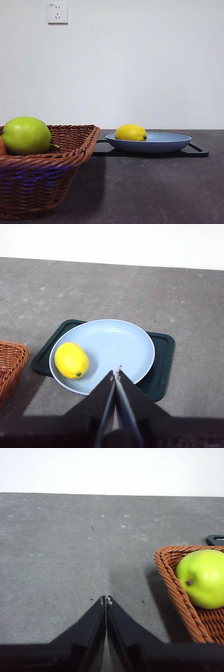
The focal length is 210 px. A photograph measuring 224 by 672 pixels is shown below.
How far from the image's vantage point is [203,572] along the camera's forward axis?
0.805 feet

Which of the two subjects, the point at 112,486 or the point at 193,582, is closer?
the point at 193,582

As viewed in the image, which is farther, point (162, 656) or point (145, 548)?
point (145, 548)

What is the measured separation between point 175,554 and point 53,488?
0.569m

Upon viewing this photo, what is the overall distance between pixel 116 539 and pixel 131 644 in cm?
40.1

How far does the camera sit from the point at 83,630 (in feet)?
0.290

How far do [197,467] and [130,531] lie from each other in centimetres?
42.2

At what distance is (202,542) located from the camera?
478 millimetres

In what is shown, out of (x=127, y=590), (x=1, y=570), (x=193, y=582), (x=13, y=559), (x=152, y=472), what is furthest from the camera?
(x=152, y=472)

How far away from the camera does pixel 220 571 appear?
245 mm

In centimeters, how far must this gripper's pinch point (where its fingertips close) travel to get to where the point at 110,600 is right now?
0.7

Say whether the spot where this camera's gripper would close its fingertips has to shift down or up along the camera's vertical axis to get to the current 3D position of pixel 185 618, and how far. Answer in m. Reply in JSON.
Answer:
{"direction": "down", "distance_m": 0.026}

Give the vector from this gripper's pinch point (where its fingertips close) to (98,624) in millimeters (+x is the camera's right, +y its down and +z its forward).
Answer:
(-4, 0, -24)

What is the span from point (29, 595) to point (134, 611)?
0.500ft

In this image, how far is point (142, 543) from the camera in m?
0.458

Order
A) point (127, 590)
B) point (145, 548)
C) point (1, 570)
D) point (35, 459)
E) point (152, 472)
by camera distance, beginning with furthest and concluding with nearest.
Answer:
point (152, 472)
point (35, 459)
point (145, 548)
point (1, 570)
point (127, 590)

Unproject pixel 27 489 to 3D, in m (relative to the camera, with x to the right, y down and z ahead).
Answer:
(-0.290, -0.243, 0.725)

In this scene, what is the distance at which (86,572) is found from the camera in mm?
358

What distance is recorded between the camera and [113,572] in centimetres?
36.3

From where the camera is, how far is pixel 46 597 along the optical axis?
302 mm

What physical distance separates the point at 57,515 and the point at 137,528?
0.219m

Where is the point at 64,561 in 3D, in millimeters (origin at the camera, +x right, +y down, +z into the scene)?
(-87, 3, 382)

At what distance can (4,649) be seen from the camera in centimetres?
5.5

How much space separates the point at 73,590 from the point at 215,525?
43.7cm

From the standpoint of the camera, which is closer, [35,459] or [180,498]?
[35,459]

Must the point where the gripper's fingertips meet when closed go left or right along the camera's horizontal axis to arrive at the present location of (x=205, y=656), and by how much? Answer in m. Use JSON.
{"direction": "right", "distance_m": 0.026}

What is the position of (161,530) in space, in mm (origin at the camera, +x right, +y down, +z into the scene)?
(120, -71, 520)
